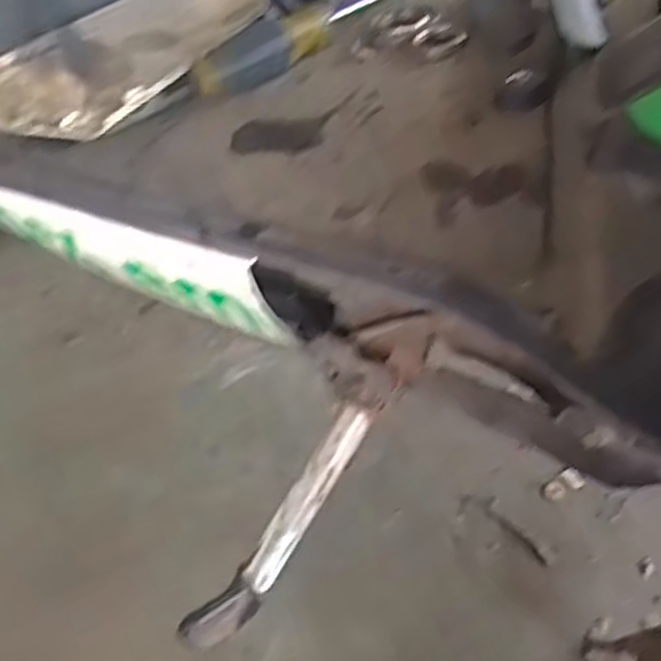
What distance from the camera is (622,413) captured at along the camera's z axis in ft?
1.160

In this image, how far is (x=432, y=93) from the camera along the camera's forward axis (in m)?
0.519

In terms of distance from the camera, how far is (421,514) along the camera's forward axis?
770mm

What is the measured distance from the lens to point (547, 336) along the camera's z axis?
374 mm

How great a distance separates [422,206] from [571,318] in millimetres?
106

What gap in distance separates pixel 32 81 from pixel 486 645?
56.6 cm

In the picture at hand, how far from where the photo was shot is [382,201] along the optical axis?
1.494 feet

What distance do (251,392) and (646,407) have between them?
578 millimetres

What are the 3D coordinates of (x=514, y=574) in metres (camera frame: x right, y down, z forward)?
(0.164, 0.219, 0.758)

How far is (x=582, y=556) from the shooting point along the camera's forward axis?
2.470 ft

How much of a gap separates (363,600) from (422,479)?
12.3 cm

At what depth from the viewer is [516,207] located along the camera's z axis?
0.432 meters

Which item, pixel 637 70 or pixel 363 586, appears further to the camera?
pixel 363 586

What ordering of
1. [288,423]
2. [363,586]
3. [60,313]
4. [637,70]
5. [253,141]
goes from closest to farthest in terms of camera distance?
[637,70]
[253,141]
[363,586]
[288,423]
[60,313]

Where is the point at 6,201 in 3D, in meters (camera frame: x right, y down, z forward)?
(-0.227, -0.090, 0.579)

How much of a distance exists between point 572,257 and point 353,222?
0.114m

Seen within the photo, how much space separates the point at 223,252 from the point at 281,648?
405 mm

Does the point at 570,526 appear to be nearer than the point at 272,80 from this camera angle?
No

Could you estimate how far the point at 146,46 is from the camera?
596 millimetres

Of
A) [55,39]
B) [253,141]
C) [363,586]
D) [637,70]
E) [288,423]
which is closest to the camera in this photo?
[637,70]

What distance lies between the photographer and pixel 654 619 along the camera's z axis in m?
0.661

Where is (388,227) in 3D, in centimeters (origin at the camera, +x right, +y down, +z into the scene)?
(3.0, -5.4, 44.2)

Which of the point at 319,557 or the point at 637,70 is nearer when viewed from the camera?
the point at 637,70
